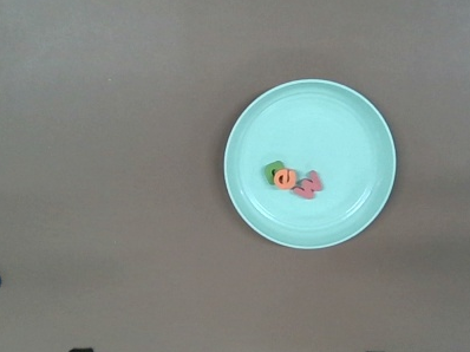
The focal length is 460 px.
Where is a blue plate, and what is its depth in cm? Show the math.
Location: (317, 125)
Opposite edges: (224, 164), (395, 164)
Size in pixels = 395 - 224 = 171 px
True size ≈ 19.7 cm
Distance = focal length · true size / size in pixels = 460 · 19.7 / 171 = 53.0 cm
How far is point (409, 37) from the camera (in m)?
0.514
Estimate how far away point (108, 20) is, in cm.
51.7
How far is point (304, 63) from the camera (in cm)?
52.4
